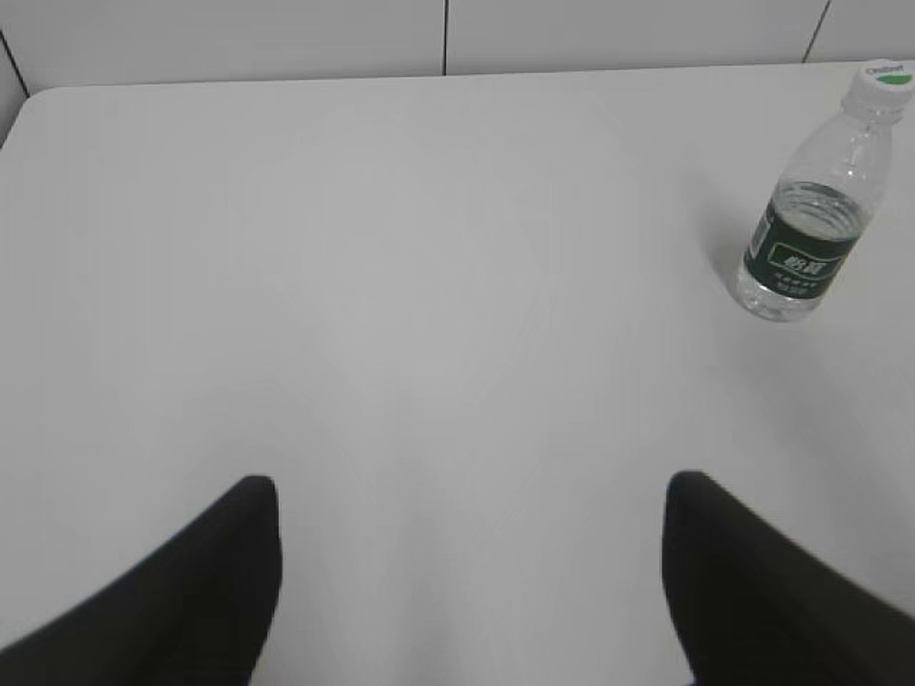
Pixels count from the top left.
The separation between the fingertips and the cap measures 41 centimetres.
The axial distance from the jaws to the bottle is 34 centimetres.
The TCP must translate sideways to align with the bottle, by 21 centimetres right.
